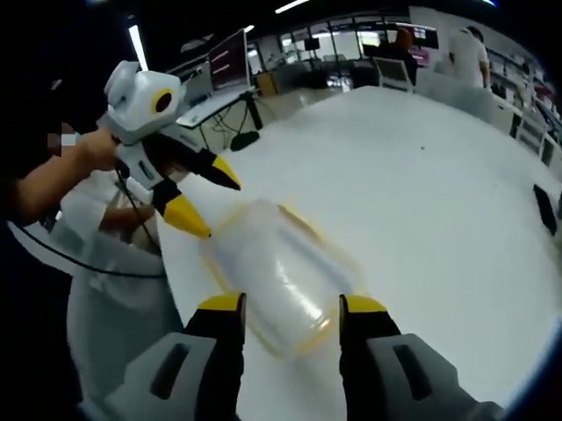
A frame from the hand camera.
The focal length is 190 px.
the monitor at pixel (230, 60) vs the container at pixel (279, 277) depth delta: 267 mm
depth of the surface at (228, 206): 360 mm
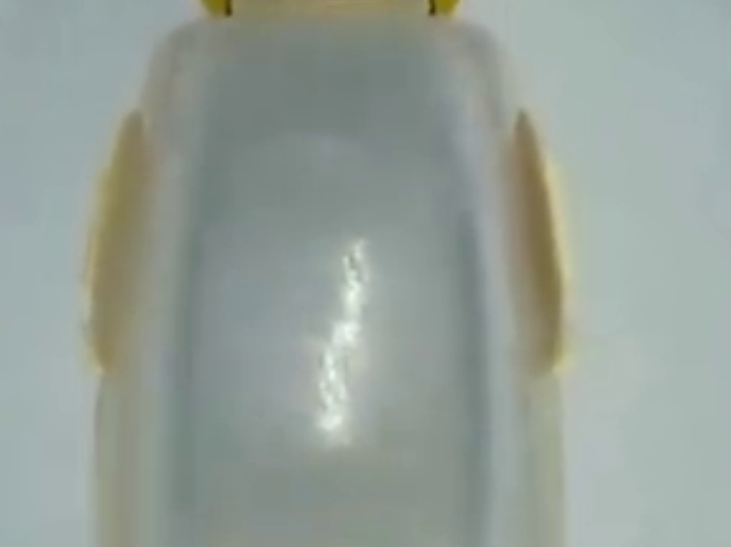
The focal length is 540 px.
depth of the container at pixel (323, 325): 191 mm
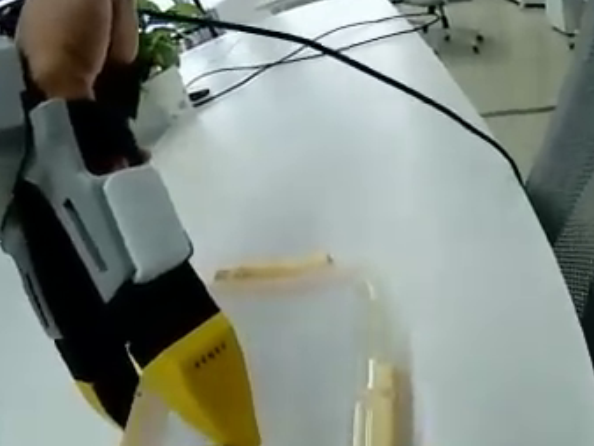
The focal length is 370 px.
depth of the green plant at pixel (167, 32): 655 mm
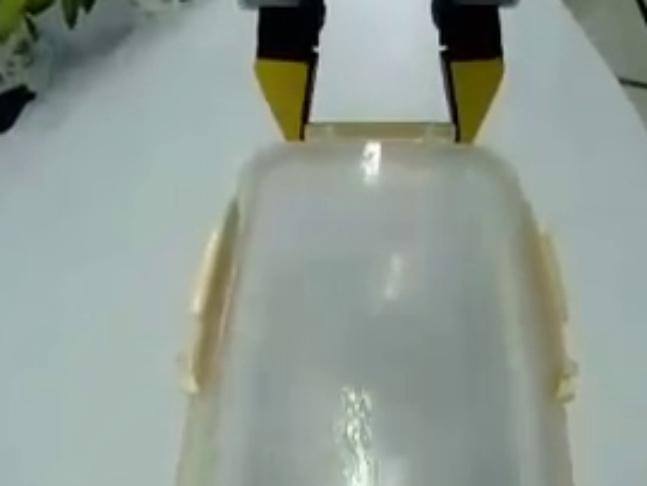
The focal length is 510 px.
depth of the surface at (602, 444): 200 mm
